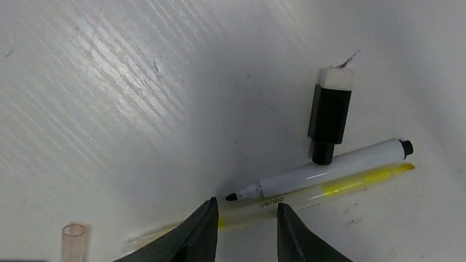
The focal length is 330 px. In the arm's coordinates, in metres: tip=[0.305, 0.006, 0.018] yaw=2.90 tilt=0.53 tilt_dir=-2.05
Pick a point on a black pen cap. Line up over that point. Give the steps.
Black pen cap: pixel (335, 84)
Spot straight below the gripper: (246, 200)
Gap right in the image ≈ 0.037 m
Gap up in the image ≈ 0.054 m
Image right, in the arm's axes = (cos(yaw), sin(yaw)) = (cos(2.90), sin(2.90)) = (-0.971, 0.239)
Image up, in the arm's axes = (-sin(yaw), cos(yaw)) = (-0.239, -0.971)
Move = gap right × image right + gap up × image up = 0.037 × (-0.971, 0.239) + 0.054 × (-0.239, -0.971) = (-0.049, -0.044) m
New position = tip + move = (0.305, 0.006) + (-0.049, -0.044) = (0.256, -0.038) m
Length of the move = √((-0.049)² + (-0.044)²) = 0.066 m
Lined up before the move (within 0.02 m)? 0.066 ≥ 0.02, so no
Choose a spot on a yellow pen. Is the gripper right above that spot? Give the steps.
Yellow pen: pixel (237, 214)
Spot straight below the gripper: (246, 200)
Gap right in the image ≈ -0.004 m
Gap up in the image ≈ -0.008 m
Image right, in the arm's axes = (cos(yaw), sin(yaw)) = (cos(2.90), sin(2.90)) = (-0.971, 0.239)
Image up, in the arm's axes = (-sin(yaw), cos(yaw)) = (-0.239, -0.971)
Move = gap right × image right + gap up × image up = -0.004 × (-0.971, 0.239) + (-0.008) × (-0.239, -0.971) = (0.006, 0.007) m
New position = tip + move = (0.305, 0.006) + (0.006, 0.007) = (0.311, 0.013) m
Length of the move = √(0.006² + 0.007²) = 0.009 m
Lined up (within 0.02 m)? 0.009 < 0.02, so yes
